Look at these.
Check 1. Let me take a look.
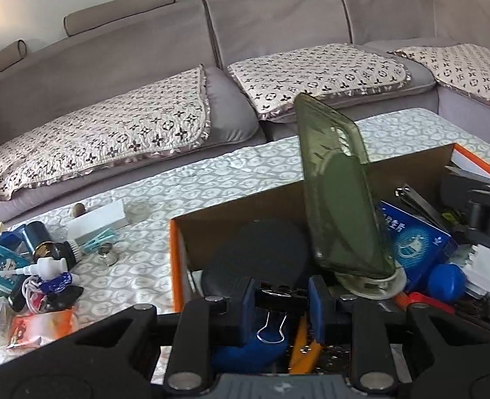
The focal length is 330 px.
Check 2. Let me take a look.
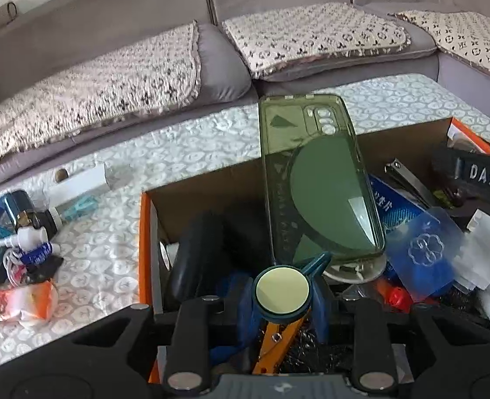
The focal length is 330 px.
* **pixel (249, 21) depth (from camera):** 48 inches
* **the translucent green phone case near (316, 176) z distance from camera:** 9 inches
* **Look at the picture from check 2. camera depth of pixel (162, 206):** 10 inches
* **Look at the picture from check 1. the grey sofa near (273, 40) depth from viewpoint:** 61 inches
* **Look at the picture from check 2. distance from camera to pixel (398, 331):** 3 inches
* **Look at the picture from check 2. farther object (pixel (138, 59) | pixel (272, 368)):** pixel (138, 59)
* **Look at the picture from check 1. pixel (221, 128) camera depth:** 37 inches
